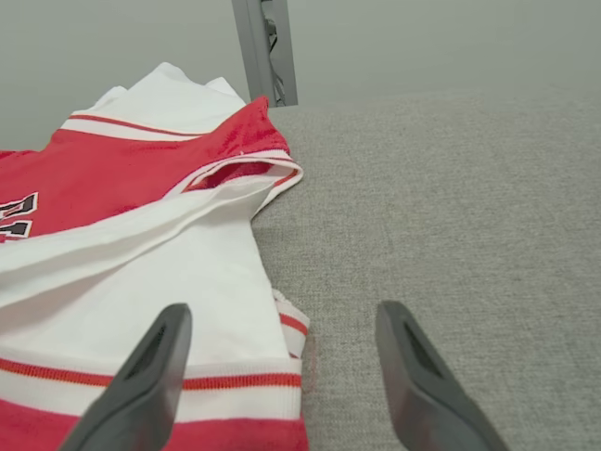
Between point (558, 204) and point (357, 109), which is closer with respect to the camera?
point (558, 204)

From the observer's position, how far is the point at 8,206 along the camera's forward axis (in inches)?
10.13

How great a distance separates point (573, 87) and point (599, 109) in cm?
4.9

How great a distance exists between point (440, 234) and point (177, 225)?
0.112m

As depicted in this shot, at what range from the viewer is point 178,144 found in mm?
291

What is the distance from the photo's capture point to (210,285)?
0.158m

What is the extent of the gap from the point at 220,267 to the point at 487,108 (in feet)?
0.793

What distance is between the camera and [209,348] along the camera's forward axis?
0.135 meters

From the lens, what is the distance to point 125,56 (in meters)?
0.639

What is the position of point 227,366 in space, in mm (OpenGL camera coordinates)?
(-22, -41, -129)

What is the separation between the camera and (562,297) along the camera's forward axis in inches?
6.64

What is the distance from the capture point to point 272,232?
21.6 cm

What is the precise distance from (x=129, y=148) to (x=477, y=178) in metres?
0.204

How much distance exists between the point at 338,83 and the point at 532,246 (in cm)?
51.4

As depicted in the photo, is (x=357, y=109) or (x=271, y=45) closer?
(x=357, y=109)

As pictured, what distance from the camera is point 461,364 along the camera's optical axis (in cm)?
14.9

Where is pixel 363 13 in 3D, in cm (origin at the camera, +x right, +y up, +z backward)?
(7.7, 26.5, -61.1)

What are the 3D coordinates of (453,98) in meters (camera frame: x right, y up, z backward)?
(0.109, 0.090, -0.347)

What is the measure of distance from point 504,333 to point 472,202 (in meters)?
0.080

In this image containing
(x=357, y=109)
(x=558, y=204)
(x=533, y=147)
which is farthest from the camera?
(x=357, y=109)

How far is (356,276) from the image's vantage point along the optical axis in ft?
0.612

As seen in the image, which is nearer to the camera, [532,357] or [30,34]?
[532,357]

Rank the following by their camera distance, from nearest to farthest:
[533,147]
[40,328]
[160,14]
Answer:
[40,328] → [533,147] → [160,14]
